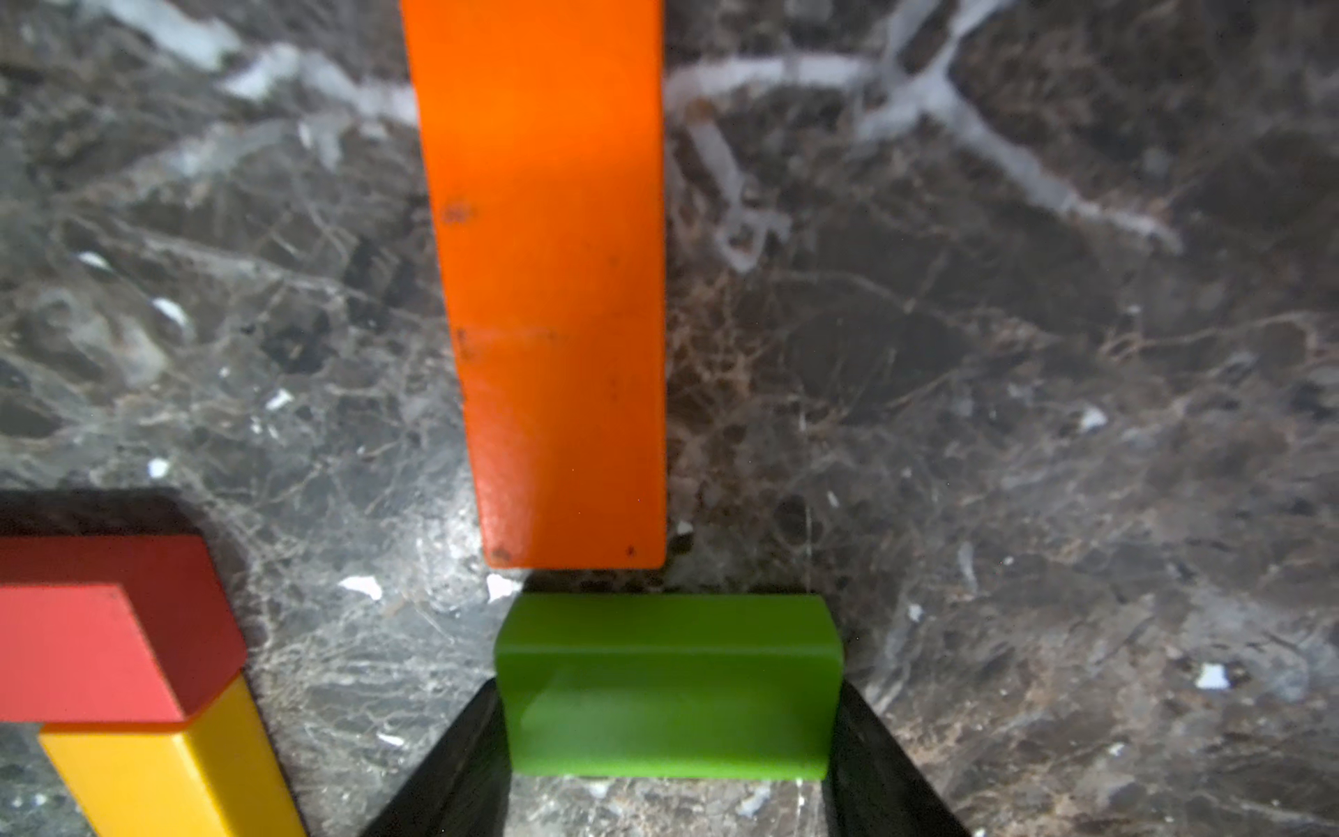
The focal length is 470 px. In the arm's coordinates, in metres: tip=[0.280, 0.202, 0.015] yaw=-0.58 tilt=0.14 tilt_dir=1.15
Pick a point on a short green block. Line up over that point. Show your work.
Short green block: pixel (666, 682)
Where the gripper would land: (666, 694)
Error right in the image ≈ 0.000 m
Error up in the image ≈ 0.013 m
Image right, in the arm's axes = (cos(yaw), sin(yaw)) = (cos(-0.58), sin(-0.58)) = (0.836, -0.548)
Image up, in the arm's axes = (-sin(yaw), cos(yaw)) = (0.548, 0.836)
Move = error right × image right + error up × image up = 0.000 × (0.836, -0.548) + 0.013 × (0.548, 0.836) = (0.007, 0.011) m
Target = tip + move = (0.280, 0.202) + (0.007, 0.011) = (0.287, 0.213) m
Distance to move = √(0.007² + 0.011²) = 0.013 m
Lined up before moving (within 0.02 m)? 0.013 < 0.02, so yes
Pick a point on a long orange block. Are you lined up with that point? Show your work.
Long orange block: pixel (551, 291)
Where the gripper would land: (666, 694)
Error right in the image ≈ -0.015 m
Error up in the image ≈ 0.075 m
Image right, in the arm's axes = (cos(yaw), sin(yaw)) = (cos(-0.58), sin(-0.58)) = (0.836, -0.548)
Image up, in the arm's axes = (-sin(yaw), cos(yaw)) = (0.548, 0.836)
Move = error right × image right + error up × image up = -0.015 × (0.836, -0.548) + 0.075 × (0.548, 0.836) = (0.029, 0.071) m
Target = tip + move = (0.280, 0.202) + (0.029, 0.071) = (0.309, 0.273) m
Distance to move = √(0.029² + 0.071²) = 0.077 m
Lined up (within 0.02 m)? 0.077 ≥ 0.02, so no
